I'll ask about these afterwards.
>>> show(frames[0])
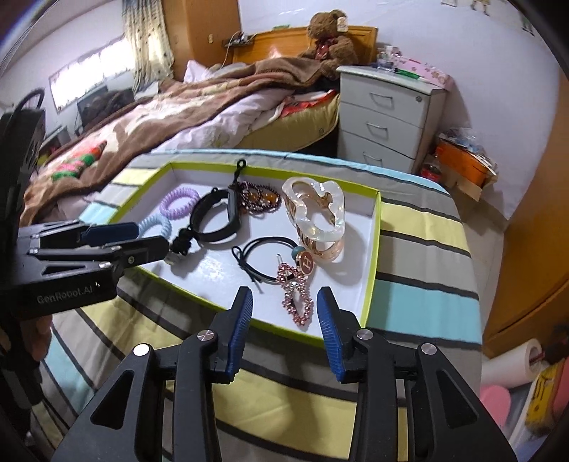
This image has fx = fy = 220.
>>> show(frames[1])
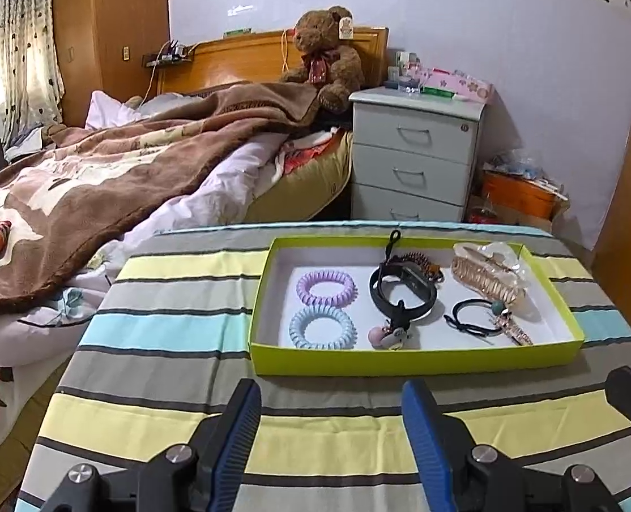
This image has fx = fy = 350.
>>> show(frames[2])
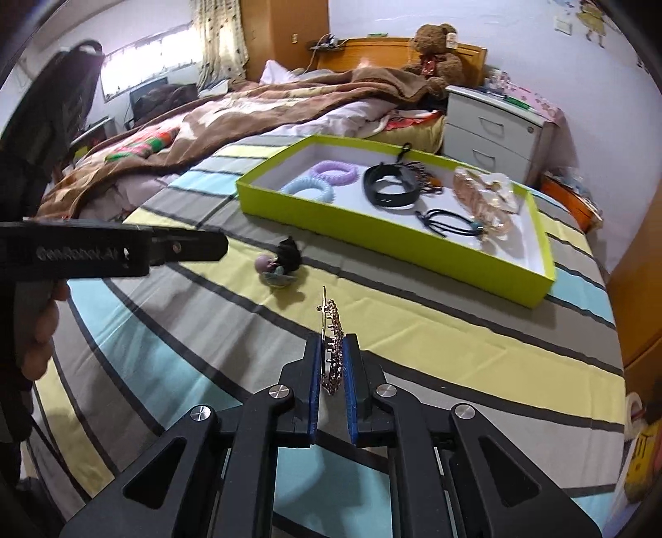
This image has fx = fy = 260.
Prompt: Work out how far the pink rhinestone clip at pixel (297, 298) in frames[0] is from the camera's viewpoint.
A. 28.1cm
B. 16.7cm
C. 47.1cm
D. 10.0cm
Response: B

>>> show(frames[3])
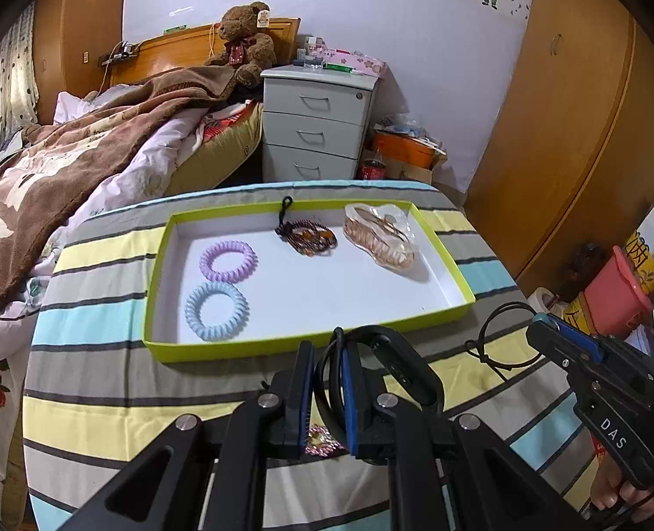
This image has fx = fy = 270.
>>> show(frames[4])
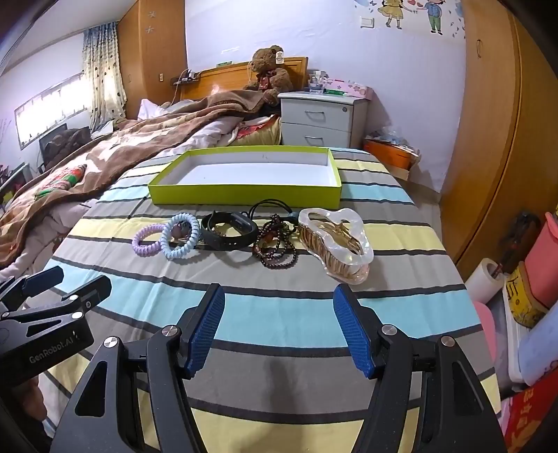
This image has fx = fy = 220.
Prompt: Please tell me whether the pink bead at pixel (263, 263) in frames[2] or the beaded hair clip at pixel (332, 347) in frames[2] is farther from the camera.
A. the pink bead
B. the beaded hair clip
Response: A

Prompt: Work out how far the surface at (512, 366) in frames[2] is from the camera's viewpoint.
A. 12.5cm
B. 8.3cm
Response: A

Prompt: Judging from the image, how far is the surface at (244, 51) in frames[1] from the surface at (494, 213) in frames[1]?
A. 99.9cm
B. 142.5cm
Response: B

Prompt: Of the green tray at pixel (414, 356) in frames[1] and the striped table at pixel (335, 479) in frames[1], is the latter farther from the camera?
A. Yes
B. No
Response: B

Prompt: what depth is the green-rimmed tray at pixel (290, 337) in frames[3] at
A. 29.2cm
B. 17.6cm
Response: B

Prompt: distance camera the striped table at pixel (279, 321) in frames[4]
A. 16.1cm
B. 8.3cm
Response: A

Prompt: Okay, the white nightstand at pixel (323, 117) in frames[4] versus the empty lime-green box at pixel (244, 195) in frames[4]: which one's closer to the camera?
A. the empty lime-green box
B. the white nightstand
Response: A

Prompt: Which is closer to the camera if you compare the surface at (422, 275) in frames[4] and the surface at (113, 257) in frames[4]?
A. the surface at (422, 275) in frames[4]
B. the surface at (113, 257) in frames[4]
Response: A

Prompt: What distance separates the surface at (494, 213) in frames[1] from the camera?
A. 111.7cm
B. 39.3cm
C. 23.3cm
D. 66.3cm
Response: A

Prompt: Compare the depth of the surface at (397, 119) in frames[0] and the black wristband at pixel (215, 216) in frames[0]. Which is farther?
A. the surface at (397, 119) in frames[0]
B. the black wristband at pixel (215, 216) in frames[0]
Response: A

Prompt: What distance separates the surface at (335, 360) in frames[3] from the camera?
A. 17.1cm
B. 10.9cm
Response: B

